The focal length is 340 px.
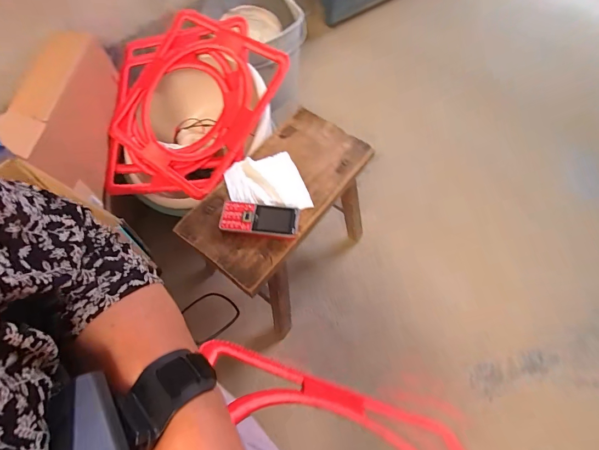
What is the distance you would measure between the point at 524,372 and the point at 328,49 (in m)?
1.23

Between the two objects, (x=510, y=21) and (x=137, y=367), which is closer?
(x=137, y=367)

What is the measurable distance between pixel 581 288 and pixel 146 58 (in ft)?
4.03

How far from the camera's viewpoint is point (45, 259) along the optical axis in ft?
0.70

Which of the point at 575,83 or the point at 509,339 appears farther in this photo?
the point at 575,83

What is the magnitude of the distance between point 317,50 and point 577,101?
0.99 meters

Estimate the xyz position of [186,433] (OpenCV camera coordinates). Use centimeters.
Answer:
(-6.4, 11.8, 19.5)

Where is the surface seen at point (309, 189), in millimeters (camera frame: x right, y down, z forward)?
(18, -64, 613)

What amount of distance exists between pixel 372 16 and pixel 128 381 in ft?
5.20

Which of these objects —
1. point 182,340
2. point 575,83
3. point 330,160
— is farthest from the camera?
point 575,83

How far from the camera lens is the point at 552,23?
140.4 cm

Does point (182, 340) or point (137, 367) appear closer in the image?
point (137, 367)

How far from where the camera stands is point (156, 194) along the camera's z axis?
74.4 centimetres

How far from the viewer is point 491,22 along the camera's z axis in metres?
1.47

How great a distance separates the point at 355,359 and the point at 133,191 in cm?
62.4

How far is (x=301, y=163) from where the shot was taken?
0.64 metres

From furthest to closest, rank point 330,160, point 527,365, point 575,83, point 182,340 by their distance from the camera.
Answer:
point 575,83, point 527,365, point 330,160, point 182,340

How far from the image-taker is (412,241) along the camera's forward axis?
927 millimetres

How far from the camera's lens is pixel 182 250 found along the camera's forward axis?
2.802 ft

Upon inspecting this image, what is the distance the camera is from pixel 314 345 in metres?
0.82

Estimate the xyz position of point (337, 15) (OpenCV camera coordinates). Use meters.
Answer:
(0.148, -0.827, 1.359)

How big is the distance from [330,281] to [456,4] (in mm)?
1403

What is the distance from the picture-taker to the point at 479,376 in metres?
0.75
